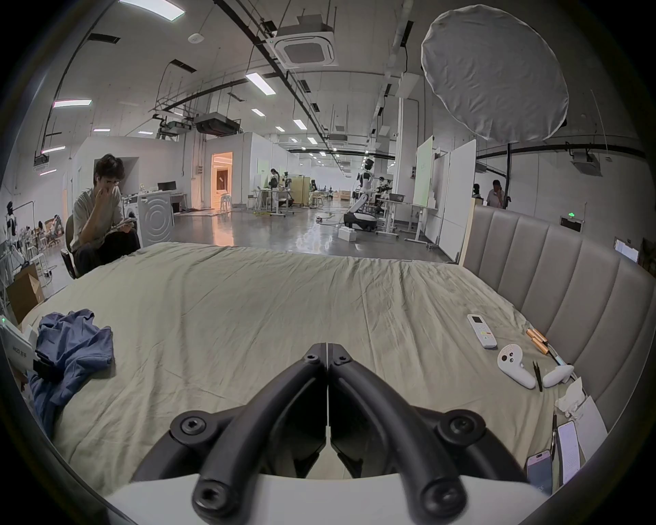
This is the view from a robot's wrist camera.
Q: Camera distance of the spot at pixel x=411, y=400? Reply in plain English.
A: Measured from the camera, the spot at pixel x=411, y=400 is 0.26 m away.
Q: Tell me which of the spot at pixel x=409, y=157 and the spot at pixel x=389, y=256 is more distant from the lens. Reply in plain English.
A: For the spot at pixel x=409, y=157 versus the spot at pixel x=389, y=256, the deeper object is the spot at pixel x=409, y=157.
Q: What's the distance to the spot at pixel x=226, y=343 from the camera position? Reply in plain English.
A: Relative to the camera, the spot at pixel x=226, y=343 sits at a depth of 0.36 m.
Q: How much extra depth does the spot at pixel x=232, y=170 have over the spot at pixel x=177, y=348? Reply in plain English.
A: In this image, the spot at pixel x=232, y=170 is behind the spot at pixel x=177, y=348 by roughly 5.83 m.
Q: Camera-to-spot at pixel x=324, y=170 range? Reply in plain English.
A: The spot at pixel x=324, y=170 sits 6.68 m from the camera.
